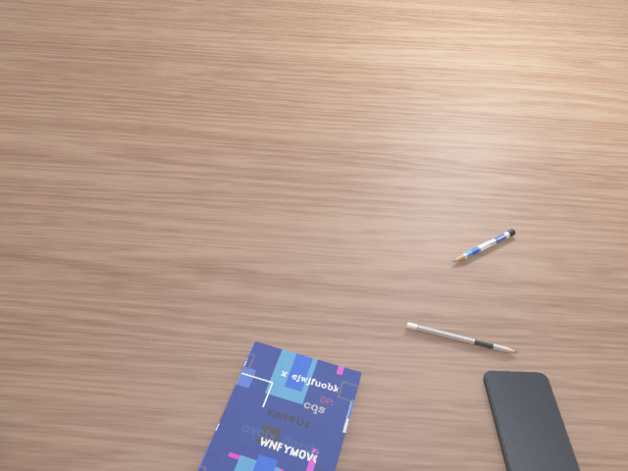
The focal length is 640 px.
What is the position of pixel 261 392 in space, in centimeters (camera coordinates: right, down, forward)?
(-5.5, 16.5, 66.7)

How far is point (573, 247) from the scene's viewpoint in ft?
2.913

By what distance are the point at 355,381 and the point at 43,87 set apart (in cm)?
75.7

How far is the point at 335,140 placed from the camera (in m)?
1.027

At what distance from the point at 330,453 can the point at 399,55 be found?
0.857 m

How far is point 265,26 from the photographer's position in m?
1.301

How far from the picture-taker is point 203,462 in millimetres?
606

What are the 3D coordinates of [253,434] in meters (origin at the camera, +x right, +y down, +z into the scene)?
(-0.060, 0.197, 0.632)

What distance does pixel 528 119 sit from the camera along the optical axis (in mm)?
1119

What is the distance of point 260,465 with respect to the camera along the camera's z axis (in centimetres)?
60.9

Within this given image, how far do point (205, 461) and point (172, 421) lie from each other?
0.201ft

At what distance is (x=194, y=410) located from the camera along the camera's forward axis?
2.149ft

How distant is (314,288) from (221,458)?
251 millimetres

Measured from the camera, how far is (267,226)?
0.868 metres
